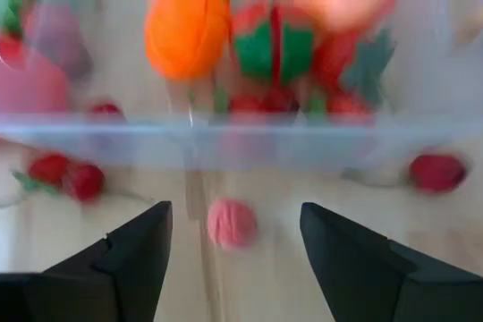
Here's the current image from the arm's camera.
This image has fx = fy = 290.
(1) With y growing downward, would a filter keeping objects whose y is smaller than the y of the orange ball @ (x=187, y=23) keep the red strawberry @ (x=84, y=186)?
Solution: No.
(2) To nest the red strawberry @ (x=84, y=186) onto the orange ball, which horizontal direction must the red strawberry @ (x=84, y=186) move as the camera sees it: right or left?
Solution: Right.
(3) If a gradient fades the image to black at its top edge, which of the red strawberry @ (x=84, y=186) or the orange ball would be dimmed more?
Solution: The orange ball.
(4) If crop_x is updated from the orange ball's center x to the red strawberry @ (x=84, y=186)'s center x, does the crop move toward the left or right?
Solution: Left.
